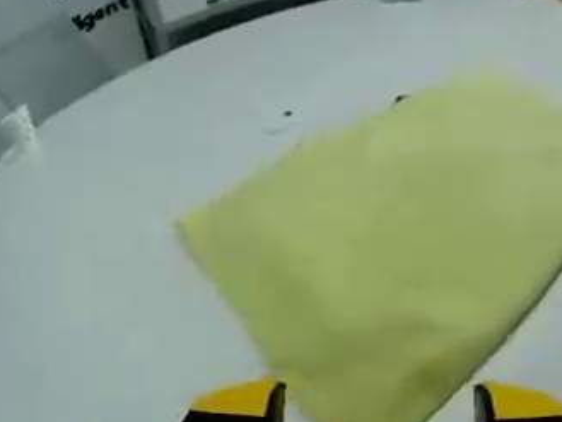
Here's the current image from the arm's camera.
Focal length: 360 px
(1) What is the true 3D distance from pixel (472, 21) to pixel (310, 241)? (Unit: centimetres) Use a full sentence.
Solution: In the real scene, pixel (472, 21) and pixel (310, 241) are separated by 63.9 cm, point to point.
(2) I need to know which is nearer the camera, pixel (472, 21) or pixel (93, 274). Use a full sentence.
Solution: Looking at pixel (472, 21) and pixel (93, 274), the camera sits closer to pixel (93, 274).
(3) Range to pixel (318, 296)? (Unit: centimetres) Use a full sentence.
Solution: The picture puts pixel (318, 296) at a depth of 19.2 cm.
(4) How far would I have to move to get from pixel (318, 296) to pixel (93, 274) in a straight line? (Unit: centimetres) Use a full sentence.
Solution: The actual distance between pixel (318, 296) and pixel (93, 274) is close to 19.3 cm.
